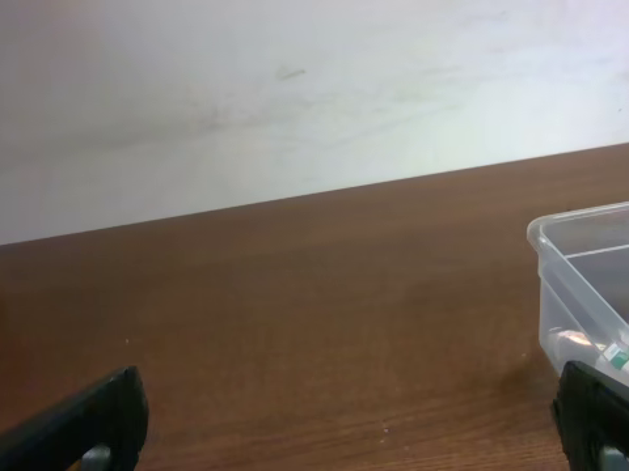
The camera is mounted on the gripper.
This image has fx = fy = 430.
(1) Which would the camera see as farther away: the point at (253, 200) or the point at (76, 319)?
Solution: the point at (253, 200)
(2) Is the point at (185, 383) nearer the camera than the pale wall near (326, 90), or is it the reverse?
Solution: the point at (185, 383)
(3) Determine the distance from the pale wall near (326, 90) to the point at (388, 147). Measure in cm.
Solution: around 11.4 cm
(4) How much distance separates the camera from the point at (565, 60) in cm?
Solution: around 52.8 cm
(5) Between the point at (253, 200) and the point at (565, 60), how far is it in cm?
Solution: around 46.5 cm
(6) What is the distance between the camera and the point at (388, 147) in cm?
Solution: around 58.8 cm
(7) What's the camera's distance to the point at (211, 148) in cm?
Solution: around 59.0 cm
